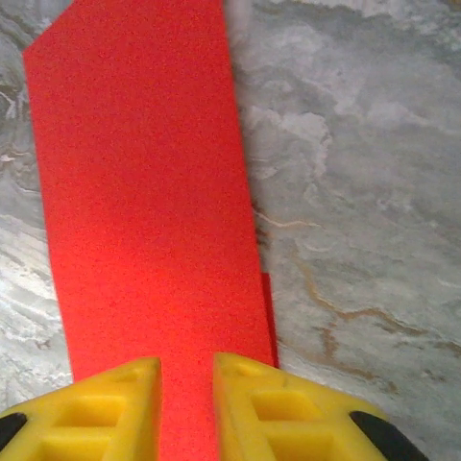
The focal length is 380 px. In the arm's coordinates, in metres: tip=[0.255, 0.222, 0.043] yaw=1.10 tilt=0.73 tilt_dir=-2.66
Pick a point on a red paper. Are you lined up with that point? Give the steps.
Red paper: at (151, 230)
Spot straight below the gripper: (239, 341)
Gap right in the picture: about -0.033 m
Gap up in the picture: about 0.034 m
Picture right, in the arm's axes = (cos(yaw), sin(yaw)) = (cos(1.10), sin(1.10)) = (0.454, 0.891)
Picture up, in the arm's axes = (-sin(yaw), cos(yaw)) = (-0.891, 0.454)
Move = gap right * picture right + gap up * picture up = -0.033 * (0.454, 0.891) + 0.034 * (-0.891, 0.454) = (-0.045, -0.014) m
Target = tip + move = (0.255, 0.222) + (-0.045, -0.014) = (0.210, 0.208) m
Distance to move = sqrt((-0.045)^2 + (-0.014)^2) = 0.047 m
Lined up (within 0.02 m)? 0.047 >= 0.02, so no
